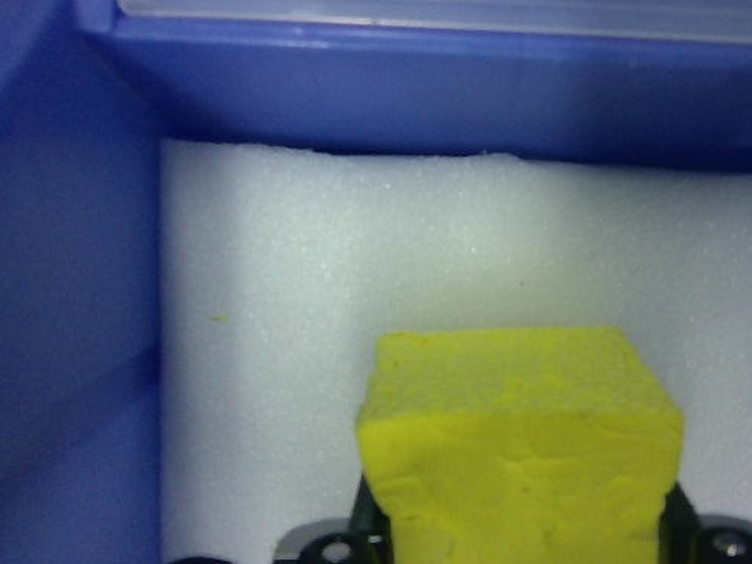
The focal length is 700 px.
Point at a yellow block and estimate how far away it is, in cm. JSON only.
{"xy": [520, 457], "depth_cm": 12.5}
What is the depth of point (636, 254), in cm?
17.7
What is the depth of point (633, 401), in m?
0.128
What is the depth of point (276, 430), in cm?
18.3
